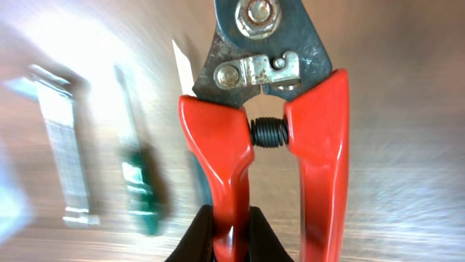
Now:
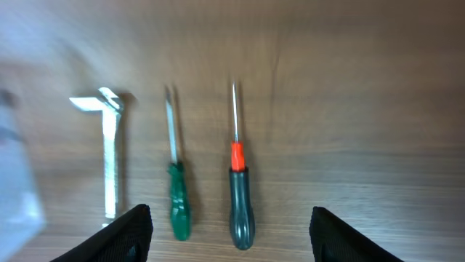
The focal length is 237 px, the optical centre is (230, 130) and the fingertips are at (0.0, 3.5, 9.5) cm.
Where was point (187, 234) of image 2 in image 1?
[154, 227]
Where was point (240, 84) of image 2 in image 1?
[189, 43]
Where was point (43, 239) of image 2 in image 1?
[32, 231]
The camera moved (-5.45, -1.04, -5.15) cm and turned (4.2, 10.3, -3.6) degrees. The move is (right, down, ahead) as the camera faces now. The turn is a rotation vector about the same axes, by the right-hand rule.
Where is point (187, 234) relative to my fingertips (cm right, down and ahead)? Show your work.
Same point in image 1: (154, 227)
Lens distortion: small
Without the rotation = (154, 227) rotated by (-4.2, -10.3, 3.6) degrees = (92, 250)
Disparity in x = 92 − 187 = -95 px
Pixels from centre = 92 − 230 = -138 px
Depth = (focal length × move right − pixels from centre × move ahead) / disparity = (237 × (-5.45) − (-138) × (-5.15)) / (-95) = (-1291.65 − 710.7) / (-95) = -2002.35 / (-95) = 21.1 cm
Right of the camera ≈ -3.9 cm
Down from the camera ≈ 9.4 cm
From the fingertips = (right, down, depth) − fingertips = (-3.9, 9.4, 21.1) − (0.0, 3.5, 9.5) = (-3.9, 5.9, 11.6) cm
Between the fingers? no
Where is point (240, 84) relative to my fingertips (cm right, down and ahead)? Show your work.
Same point in image 1: (189, 43)
Lens distortion: small
Without the rotation = (189, 43) rotated by (-4.2, -10.3, 3.6) degrees = (150, 55)
Disparity in x = 150 − 240 = -90 px
Pixels from centre = 150 − 230 = -80 px
Depth = (focal length × move right − pixels from centre × move ahead) / disparity = (237 × (-5.45) − (-80) × (-5.15)) / (-90) = (-1291.65 − 412) / (-90) = -1703.65 / (-90) = 18.9 cm
Right of the camera = (x − centre x) × depth / focal length = (240 − 230) × 18.9 / 237 = 0.8 cm
Down from the camera = (y − centre y) × depth / focal length = (84 − 130) × 18.9 / 237 = -3.7 cm
From the fingertips = (right, down, depth) − fingertips = (0.8, -3.7, 18.9) − (0.0, 3.5, 9.5) = (0.8, -7.2, 9.4) cm
Between the fingers? no
